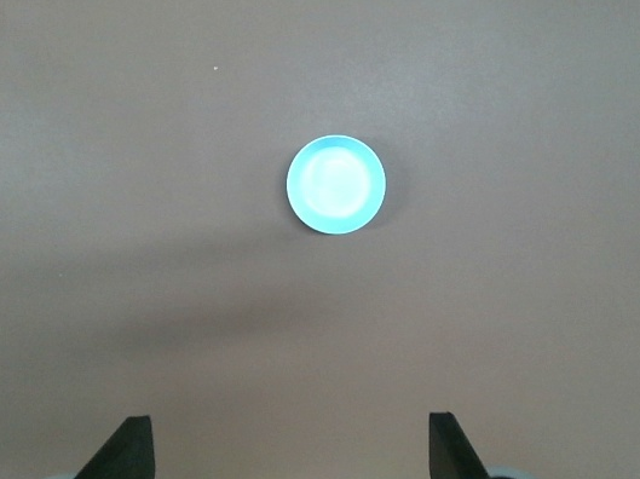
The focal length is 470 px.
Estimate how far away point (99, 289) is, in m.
0.638
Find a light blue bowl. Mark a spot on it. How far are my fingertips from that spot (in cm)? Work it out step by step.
Where the fingertips would meet: at (291, 421), depth ≈ 16.4 cm
Light blue bowl: at (336, 182), depth ≈ 60.6 cm
Ahead = object depth - fingertip depth = 60.6 - 16.4 = 44.2 cm
Right of the fingertips ≈ 3.0 cm
Down from the fingertips ≈ -14.9 cm
Straight-line distance = sqrt(ahead^2 + right^2 + down^2) = sqrt(44.2^2 + 3.0^2 + (-14.9)^2) = 46.7 cm
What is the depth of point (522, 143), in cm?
60.1
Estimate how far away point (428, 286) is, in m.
0.636
